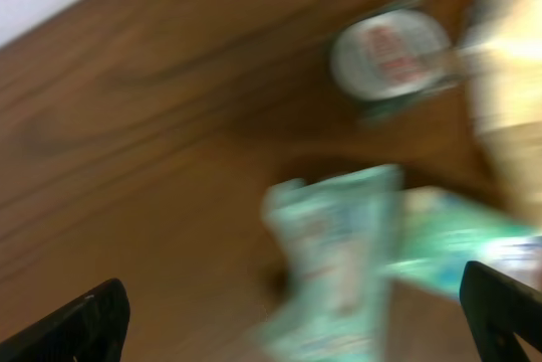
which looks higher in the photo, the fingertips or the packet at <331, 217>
the packet at <331, 217>
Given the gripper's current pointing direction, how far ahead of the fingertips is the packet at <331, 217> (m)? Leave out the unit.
0.088
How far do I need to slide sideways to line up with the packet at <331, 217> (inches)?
1.0 to the right
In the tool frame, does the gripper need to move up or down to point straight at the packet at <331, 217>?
down
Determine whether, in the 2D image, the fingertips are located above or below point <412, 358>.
above
